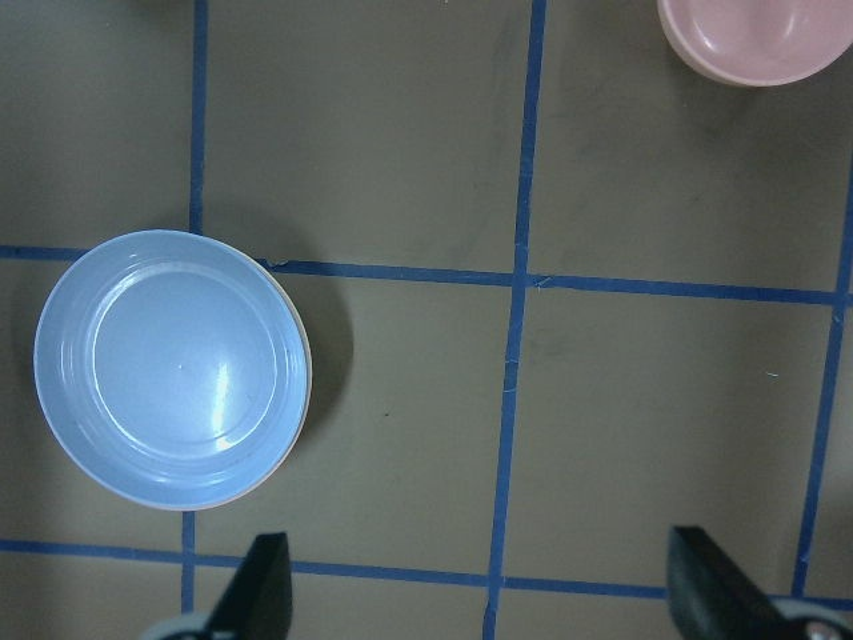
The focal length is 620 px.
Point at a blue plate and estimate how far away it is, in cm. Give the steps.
Pixel: (173, 356)
Endpoints: (39, 325), (304, 414)
Size in pixels = √((304 − 39)² + (414 − 325)²) = 280 px
Real size ≈ 20.3 cm
Distance from the camera = focal length × real size / size in pixels = 620 × 20.3 / 280 = 45.0 cm
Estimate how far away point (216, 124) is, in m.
0.461
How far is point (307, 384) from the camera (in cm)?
45.3
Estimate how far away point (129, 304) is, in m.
0.470
